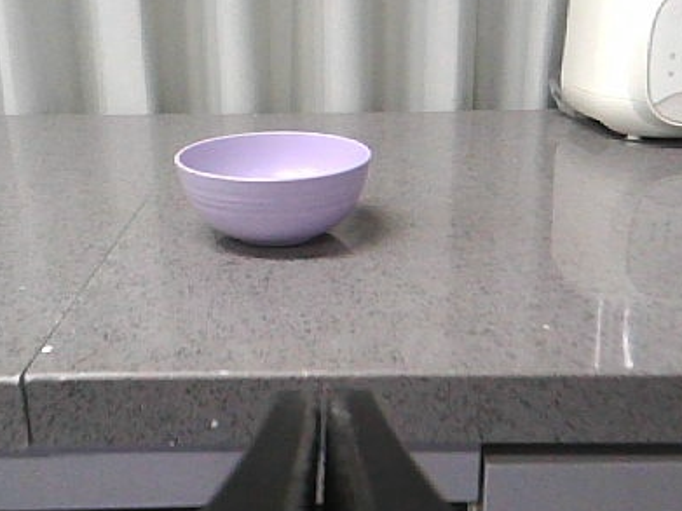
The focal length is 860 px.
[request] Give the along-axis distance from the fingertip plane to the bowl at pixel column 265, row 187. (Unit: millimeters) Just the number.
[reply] 399
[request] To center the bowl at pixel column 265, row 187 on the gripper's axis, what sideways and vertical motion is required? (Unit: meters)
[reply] 0.031 left and 0.089 down
